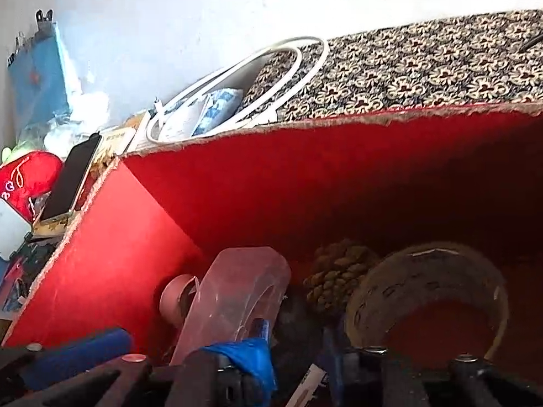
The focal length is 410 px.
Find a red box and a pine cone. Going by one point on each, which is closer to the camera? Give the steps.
Red box: at (511, 181), depth: about 18.8 cm
Pine cone: at (342, 263), depth: about 23.6 cm
Depths: 18.8 < 23.6
Closer: red box
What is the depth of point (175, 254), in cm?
32.6
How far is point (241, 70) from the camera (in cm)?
63.1
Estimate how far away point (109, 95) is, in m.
0.767
